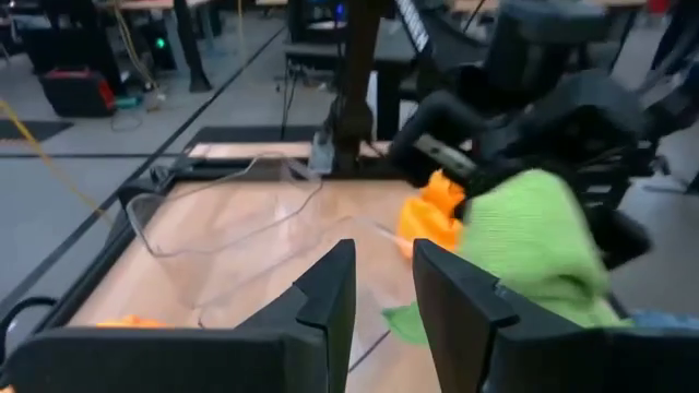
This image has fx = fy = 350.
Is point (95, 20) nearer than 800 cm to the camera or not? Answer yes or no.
Yes
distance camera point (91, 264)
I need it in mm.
Around 538 mm
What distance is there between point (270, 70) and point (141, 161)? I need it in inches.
Around 98.7 in
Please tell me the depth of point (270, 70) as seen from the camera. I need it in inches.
Around 185.1 in
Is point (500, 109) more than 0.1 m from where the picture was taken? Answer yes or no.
Yes
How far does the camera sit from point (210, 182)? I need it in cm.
Around 76.1 cm
